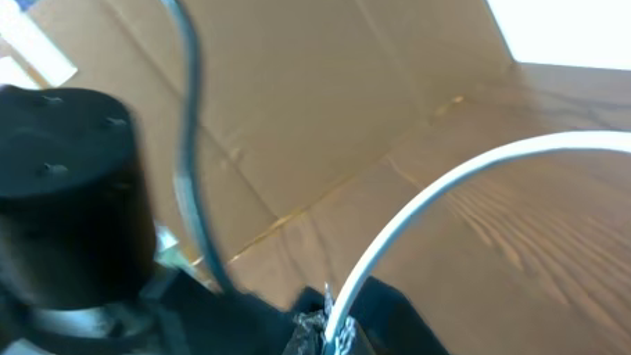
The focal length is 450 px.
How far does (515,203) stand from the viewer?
57.5 centimetres

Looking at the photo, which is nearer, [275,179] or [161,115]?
[161,115]

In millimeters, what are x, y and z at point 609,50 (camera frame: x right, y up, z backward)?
(453, 195, -693)

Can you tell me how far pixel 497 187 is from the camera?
0.624 m

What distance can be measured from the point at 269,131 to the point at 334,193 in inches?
7.30

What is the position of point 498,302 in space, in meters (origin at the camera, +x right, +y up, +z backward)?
(0.191, -0.131, -0.461)

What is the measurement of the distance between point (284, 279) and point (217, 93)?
37.8cm

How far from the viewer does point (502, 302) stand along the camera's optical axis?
457mm

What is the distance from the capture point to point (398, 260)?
62.3 centimetres

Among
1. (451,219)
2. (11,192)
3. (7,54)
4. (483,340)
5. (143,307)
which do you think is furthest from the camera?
(7,54)

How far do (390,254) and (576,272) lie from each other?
0.843ft

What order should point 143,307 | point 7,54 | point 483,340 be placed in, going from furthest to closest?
point 7,54, point 483,340, point 143,307

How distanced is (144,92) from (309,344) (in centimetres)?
86.0

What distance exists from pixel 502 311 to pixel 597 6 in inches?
19.76

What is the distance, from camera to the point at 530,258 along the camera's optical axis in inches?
19.05

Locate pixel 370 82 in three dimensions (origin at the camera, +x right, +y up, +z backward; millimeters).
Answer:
(112, 191, -916)

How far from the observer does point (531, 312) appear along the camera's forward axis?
427 millimetres

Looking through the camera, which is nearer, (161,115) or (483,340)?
(483,340)

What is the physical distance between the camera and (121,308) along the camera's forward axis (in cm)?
16.5

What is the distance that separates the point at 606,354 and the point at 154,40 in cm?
81.4

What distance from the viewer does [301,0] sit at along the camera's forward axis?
85.3 cm

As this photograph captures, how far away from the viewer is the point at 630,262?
40.8 centimetres

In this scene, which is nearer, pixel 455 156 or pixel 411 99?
pixel 455 156
